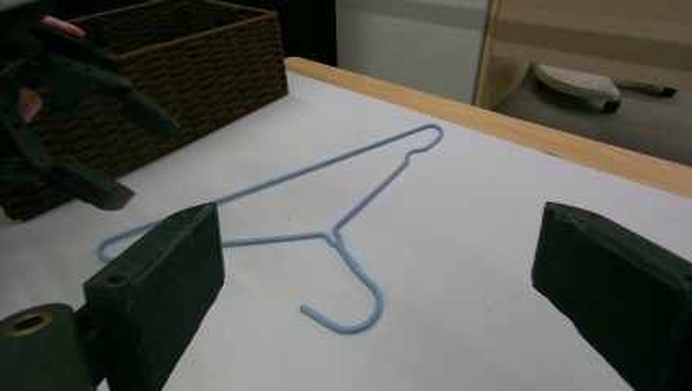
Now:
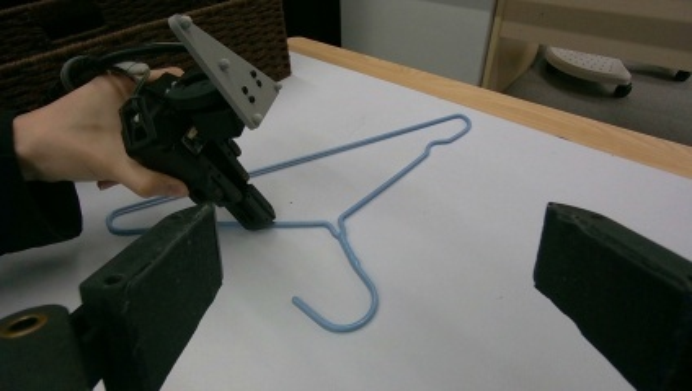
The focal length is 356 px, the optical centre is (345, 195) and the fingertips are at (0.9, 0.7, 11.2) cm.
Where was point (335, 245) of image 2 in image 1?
[333, 253]
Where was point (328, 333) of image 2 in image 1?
[336, 334]
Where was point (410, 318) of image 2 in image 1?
[412, 320]
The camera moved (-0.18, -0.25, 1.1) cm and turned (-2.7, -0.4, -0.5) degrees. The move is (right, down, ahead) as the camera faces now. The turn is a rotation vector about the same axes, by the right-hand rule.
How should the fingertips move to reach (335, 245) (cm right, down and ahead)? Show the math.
Same point in image 1: (333, 253)
Lens distortion: small
Corrected for the turn = (333, 253) rotated by (2.7, 0.4, 0.5) degrees = (335, 236)
Parallax in y = 236 − 245 = -9 px, too small to triangulate
Depth by eye ≈ 29.4 cm
Right of the camera = (x − centre x) × depth / focal length = (335 − 345) × 29.4 / 356 = -0.8 cm
Down from the camera = (y − centre y) × depth / focal length = (245 − 195) × 29.4 / 356 = 4.1 cm
From the fingertips = (right, down, depth) − fingertips = (-0.8, 4.1, 29.4) − (0.9, 0.7, 11.2) = (-1.7, 3.4, 18.2) cm
Between the fingers? no
